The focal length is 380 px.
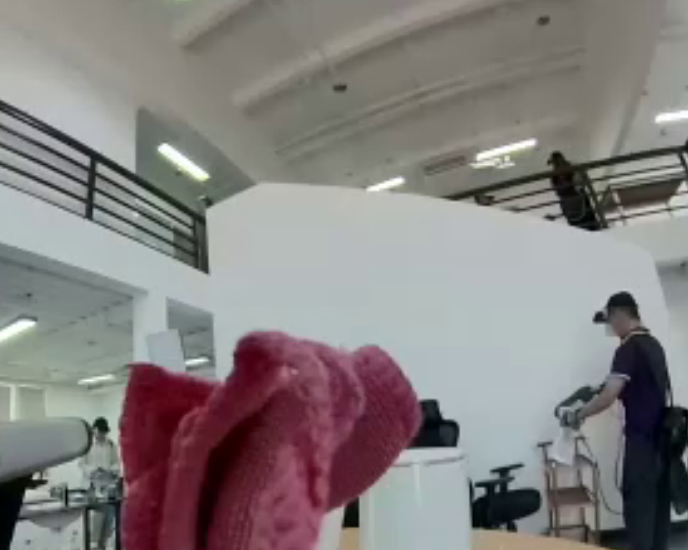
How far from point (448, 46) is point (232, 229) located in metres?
4.171

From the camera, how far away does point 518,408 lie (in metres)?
2.724

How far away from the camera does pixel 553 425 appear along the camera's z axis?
2.634 m

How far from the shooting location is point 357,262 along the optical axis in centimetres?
335.2

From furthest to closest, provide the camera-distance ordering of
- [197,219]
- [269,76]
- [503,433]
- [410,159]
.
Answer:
[410,159] → [269,76] → [197,219] → [503,433]

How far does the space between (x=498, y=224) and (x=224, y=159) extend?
365.1 cm

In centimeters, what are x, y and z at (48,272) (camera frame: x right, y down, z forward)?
(-228.7, -11.9, 242.6)

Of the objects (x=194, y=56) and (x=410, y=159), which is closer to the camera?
(x=194, y=56)

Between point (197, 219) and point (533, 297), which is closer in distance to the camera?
point (533, 297)

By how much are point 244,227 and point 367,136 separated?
3.810m

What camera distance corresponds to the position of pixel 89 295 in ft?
9.751

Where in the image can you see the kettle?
(410, 521)

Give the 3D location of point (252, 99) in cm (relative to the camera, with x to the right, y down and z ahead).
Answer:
(-119.7, -262.3, 545.9)

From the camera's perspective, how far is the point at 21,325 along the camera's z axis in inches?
111.49

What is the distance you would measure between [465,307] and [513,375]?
0.602 m

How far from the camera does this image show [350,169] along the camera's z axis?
295.23 inches

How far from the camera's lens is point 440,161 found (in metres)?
7.293

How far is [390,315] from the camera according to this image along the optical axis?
3148mm
